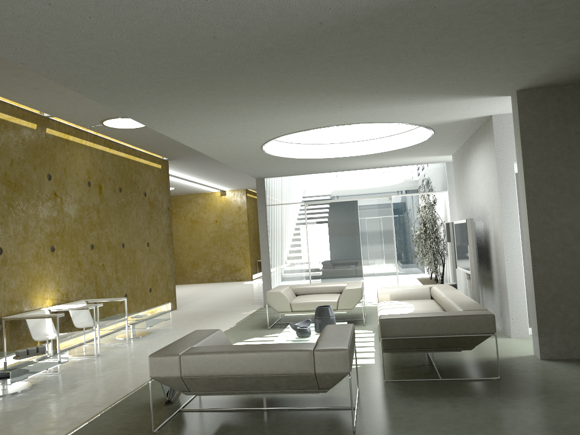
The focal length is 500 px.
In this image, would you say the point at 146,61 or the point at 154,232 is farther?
the point at 154,232

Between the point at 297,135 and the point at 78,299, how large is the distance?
4133 millimetres

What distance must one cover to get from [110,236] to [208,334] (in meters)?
4.83

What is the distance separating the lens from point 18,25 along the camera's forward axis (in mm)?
2928

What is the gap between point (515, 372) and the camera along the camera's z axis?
4.58m

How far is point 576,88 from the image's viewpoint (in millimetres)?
4995

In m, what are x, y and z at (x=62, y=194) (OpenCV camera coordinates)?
(-3.30, -0.33, 7.28)

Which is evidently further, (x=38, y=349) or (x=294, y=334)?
(x=294, y=334)

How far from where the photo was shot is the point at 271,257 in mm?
10553

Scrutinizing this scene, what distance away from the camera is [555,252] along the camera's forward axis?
16.3 feet

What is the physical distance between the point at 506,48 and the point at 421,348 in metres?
2.69

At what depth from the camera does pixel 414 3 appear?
2998 millimetres

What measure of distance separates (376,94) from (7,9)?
3.20 meters

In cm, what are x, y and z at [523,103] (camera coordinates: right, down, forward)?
(236, -115, 507)

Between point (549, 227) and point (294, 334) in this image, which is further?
point (294, 334)

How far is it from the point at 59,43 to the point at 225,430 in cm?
287

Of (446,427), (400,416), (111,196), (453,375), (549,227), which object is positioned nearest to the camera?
(446,427)

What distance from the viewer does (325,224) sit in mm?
10347

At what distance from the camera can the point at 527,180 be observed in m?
5.04

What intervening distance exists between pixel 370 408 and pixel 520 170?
2899 mm

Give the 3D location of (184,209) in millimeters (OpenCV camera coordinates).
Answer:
(-3871, -280, 18407)

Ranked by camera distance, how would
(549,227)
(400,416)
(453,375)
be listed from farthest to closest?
(549,227)
(453,375)
(400,416)

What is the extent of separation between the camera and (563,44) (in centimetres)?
386
